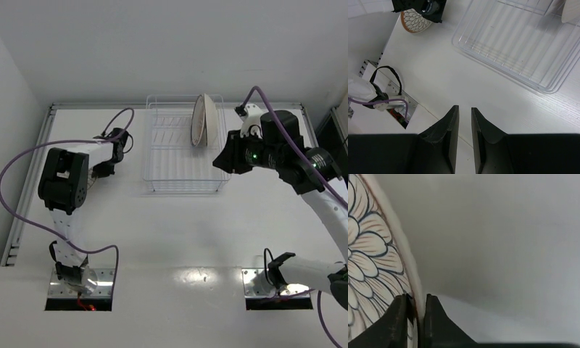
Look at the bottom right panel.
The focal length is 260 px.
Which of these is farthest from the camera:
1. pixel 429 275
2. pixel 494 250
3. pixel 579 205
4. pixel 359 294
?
pixel 359 294

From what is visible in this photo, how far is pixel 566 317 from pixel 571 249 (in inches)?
1.27

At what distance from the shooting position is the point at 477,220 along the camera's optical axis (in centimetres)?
11.9

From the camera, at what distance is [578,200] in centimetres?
10.1

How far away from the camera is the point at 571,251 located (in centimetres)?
10.9

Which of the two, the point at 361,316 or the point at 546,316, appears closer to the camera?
the point at 546,316

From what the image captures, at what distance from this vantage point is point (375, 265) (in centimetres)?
15.5

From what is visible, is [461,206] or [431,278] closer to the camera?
[461,206]

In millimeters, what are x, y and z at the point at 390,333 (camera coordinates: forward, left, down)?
(85, 25, 24)

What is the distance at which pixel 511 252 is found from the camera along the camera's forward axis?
0.119 m

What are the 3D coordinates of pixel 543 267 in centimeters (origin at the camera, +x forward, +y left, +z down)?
(11.6, -3.4, 0.3)

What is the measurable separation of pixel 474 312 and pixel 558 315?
42mm

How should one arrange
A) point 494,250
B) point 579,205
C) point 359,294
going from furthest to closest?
point 359,294
point 494,250
point 579,205

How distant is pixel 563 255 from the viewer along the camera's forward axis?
4.37 inches

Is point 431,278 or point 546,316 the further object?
point 431,278

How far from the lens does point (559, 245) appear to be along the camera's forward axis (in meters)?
0.110

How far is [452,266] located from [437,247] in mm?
13

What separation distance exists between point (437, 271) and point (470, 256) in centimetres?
2.4

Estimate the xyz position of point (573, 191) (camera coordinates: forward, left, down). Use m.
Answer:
(0.100, -0.039, -0.025)

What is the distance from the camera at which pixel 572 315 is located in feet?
0.394

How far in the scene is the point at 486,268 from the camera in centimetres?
12.8

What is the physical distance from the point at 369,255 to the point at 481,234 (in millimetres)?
73

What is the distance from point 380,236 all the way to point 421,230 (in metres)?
0.027
